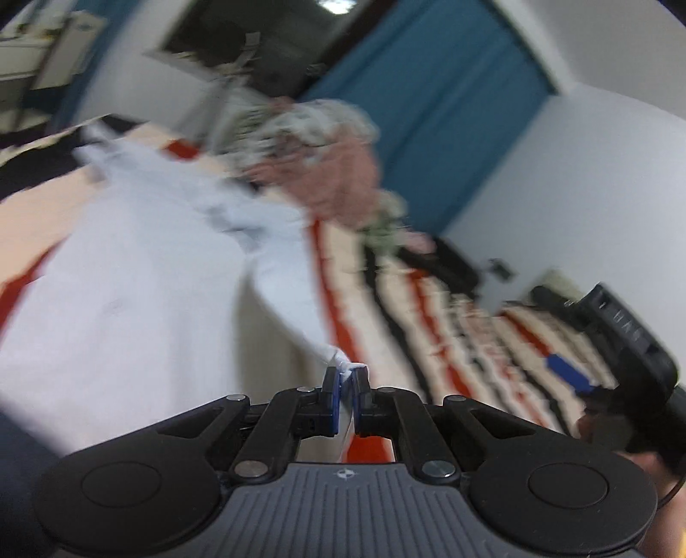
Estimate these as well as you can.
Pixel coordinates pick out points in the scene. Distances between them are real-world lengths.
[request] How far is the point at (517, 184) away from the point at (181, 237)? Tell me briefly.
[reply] Approximately 2.11 metres.
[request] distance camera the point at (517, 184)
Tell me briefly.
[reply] Depth: 1.83 metres.
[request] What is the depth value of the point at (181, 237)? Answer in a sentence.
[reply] The depth is 0.40 metres.
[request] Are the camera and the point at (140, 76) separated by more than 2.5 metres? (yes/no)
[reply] No
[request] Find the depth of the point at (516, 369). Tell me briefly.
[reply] About 1.01 metres.
